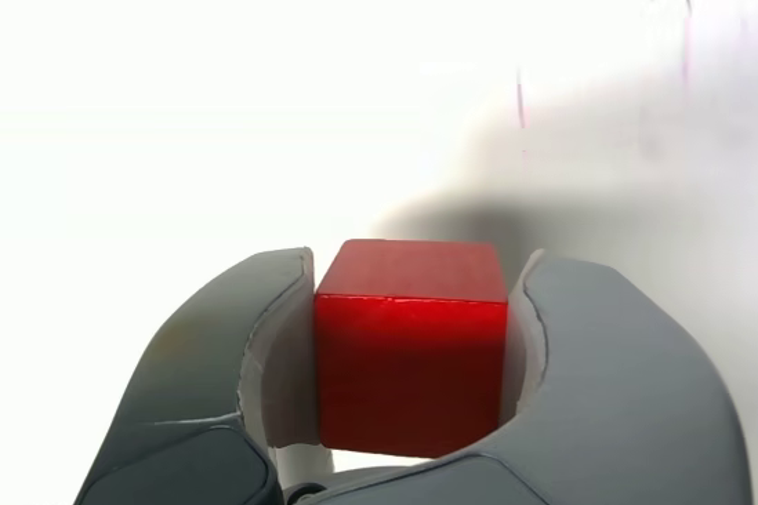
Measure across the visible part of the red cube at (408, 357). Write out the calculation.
Real size ≈ 5.2 cm
Edge pixels: (406, 456), (412, 242)
Size in pixels = √((412 - 406)² + (456 - 242)²) = 214 px
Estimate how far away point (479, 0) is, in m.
0.215
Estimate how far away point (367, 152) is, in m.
0.245
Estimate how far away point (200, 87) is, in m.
0.248
